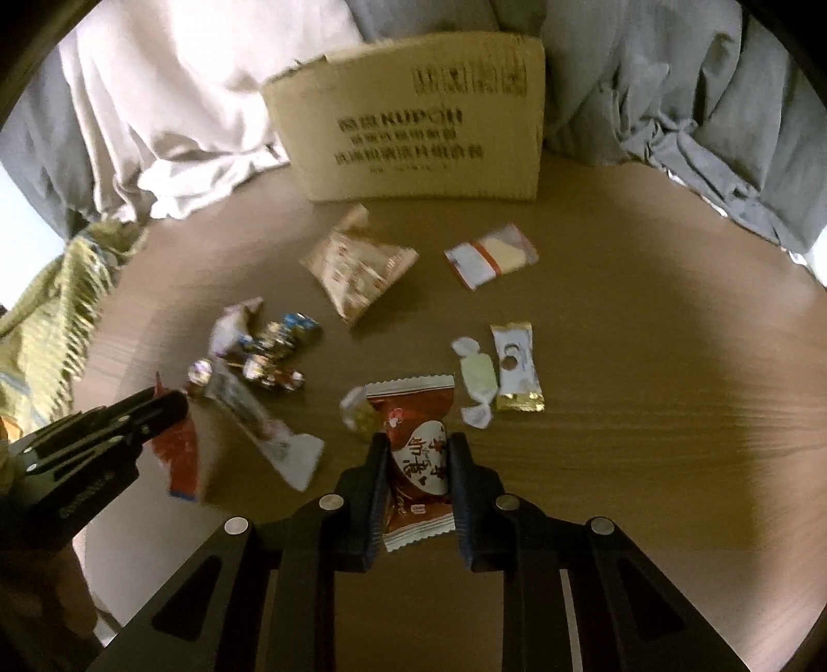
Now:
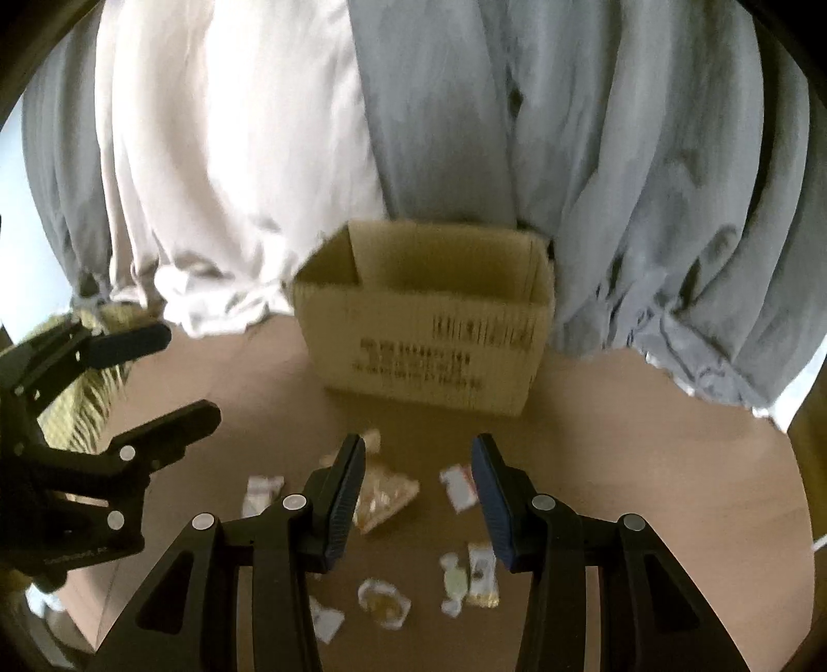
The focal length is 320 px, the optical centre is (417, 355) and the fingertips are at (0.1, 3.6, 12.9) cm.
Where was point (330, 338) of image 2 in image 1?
[307, 132]
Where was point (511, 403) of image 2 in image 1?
[521, 175]
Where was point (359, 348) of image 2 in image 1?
[339, 133]
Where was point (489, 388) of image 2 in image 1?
[491, 153]
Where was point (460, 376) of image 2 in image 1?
[455, 141]
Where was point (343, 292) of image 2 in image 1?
[315, 69]
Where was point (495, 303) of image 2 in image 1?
[476, 37]
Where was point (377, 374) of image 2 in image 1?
[364, 161]
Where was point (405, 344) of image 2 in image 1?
[387, 112]
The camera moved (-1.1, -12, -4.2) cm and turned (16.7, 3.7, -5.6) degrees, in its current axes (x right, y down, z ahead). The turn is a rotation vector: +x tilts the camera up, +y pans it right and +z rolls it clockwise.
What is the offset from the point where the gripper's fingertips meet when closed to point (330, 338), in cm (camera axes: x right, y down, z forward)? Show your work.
In image 1: (307, 132)
Lens distortion: too large to triangulate
Estimated depth ≈ 30.3 cm
Right of the camera ≈ -8.5 cm
Down from the camera ≈ -1.6 cm
Offset = (right, down, depth) - fingertips = (-8.5, -1.6, 30.3) - (0.1, 3.6, 12.9) = (-8.6, -5.2, 17.4) cm
Between the fingers? no
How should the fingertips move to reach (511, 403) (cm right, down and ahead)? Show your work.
In image 1: (521, 175)
Lens distortion: too large to triangulate
Estimated depth ≈ 31.1 cm
Right of the camera ≈ 9.5 cm
Down from the camera ≈ 4.9 cm
Offset = (right, down, depth) - fingertips = (9.5, 4.9, 31.1) - (0.1, 3.6, 12.9) = (9.4, 1.3, 18.2) cm
Between the fingers? no
